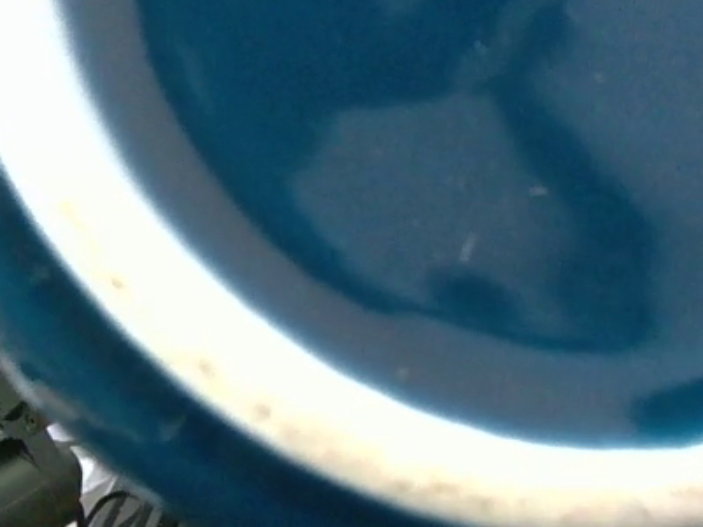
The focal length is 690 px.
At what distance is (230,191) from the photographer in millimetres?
35

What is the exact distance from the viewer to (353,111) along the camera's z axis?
3.5cm

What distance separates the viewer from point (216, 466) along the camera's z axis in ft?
0.108

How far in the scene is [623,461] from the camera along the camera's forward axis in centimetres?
3.2

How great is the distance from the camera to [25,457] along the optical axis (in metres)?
0.401

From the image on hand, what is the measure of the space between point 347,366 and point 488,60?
0.059ft

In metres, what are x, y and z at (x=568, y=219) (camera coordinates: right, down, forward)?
(0.011, -0.002, 0.035)

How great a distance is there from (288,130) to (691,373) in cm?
2.4

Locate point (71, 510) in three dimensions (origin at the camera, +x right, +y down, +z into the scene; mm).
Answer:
(-166, 147, 421)

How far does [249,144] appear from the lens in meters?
0.035

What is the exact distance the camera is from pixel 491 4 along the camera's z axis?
1.46 inches

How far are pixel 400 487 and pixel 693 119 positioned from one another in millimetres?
25

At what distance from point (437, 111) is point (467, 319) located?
1.1cm

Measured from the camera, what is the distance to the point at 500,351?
0.109 ft

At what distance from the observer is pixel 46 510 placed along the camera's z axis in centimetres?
40.6

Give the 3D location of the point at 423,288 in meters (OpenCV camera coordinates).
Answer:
(0.004, 0.001, 0.034)
